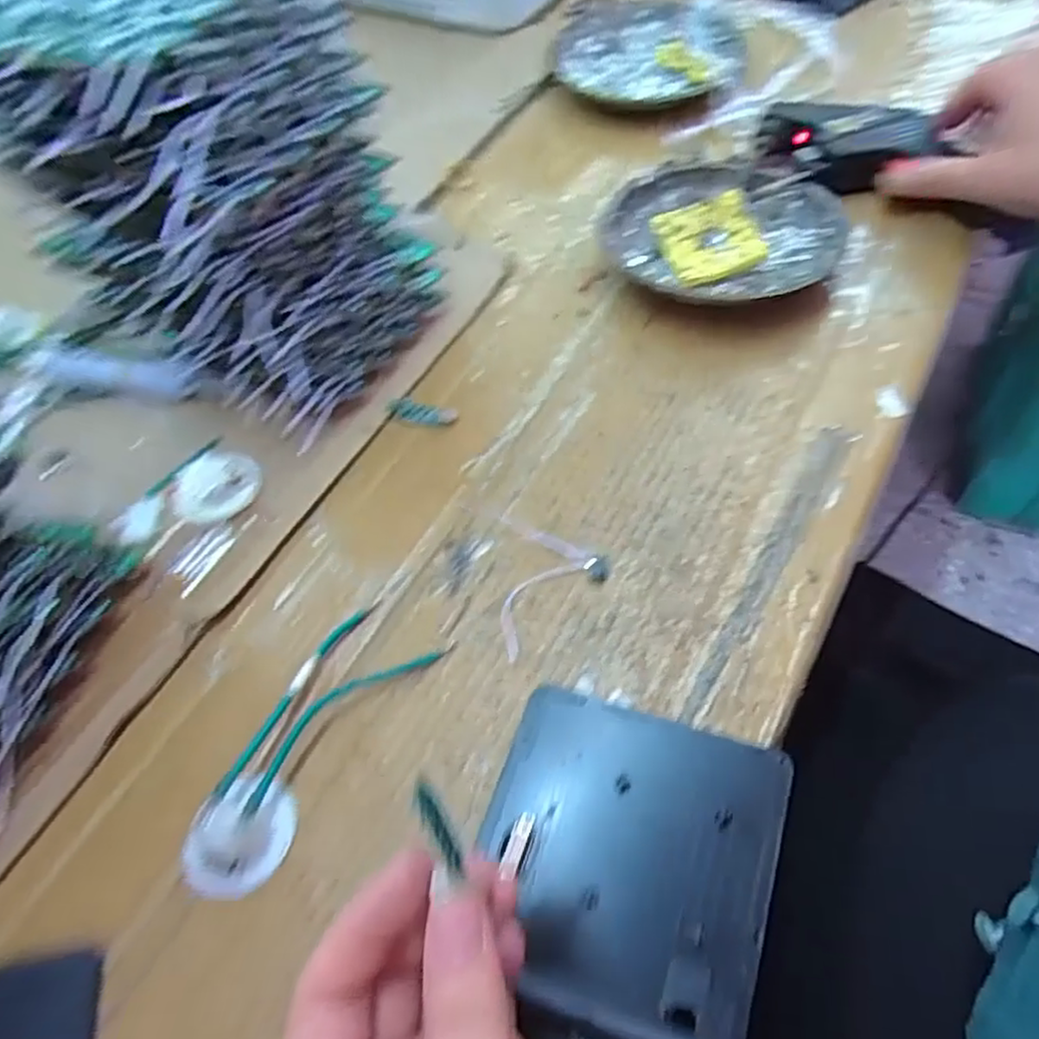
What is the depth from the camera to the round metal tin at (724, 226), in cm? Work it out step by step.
Edges: (599, 231), (849, 231)
Physical span across the line of sight ~ 15.8 cm
Span in the image = 849 - 599 = 250 px
Focal length ~ 690 px
Distance from the camera = focal length * physical span / span in the image = 690 * 15.8 / 250 = 43.6 cm
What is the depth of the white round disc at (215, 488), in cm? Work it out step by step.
Edges: (170, 488), (261, 488)
Physical span across the line of sight ~ 4.7 cm
Span in the image = 261 - 170 = 91 px
Distance from the camera = focal length * physical span / span in the image = 690 * 4.7 / 91 = 35.6 cm
